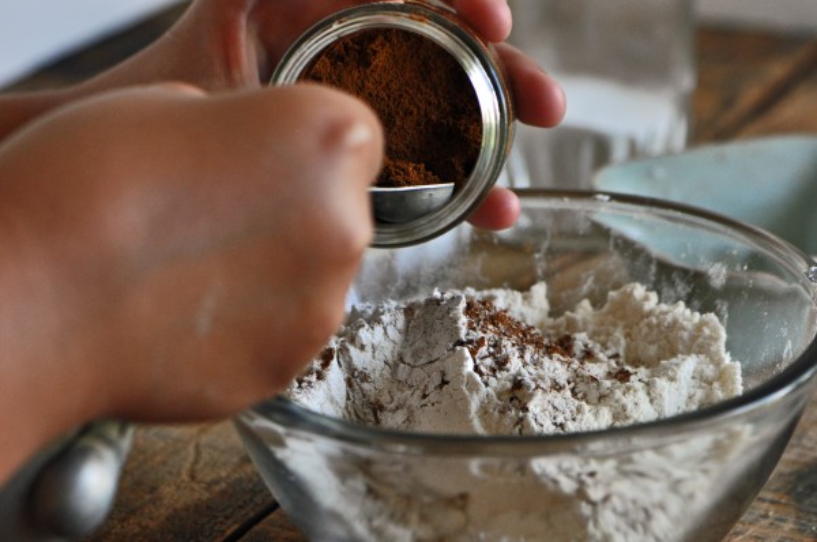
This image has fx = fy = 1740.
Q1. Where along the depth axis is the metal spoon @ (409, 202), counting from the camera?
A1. 43.3 centimetres

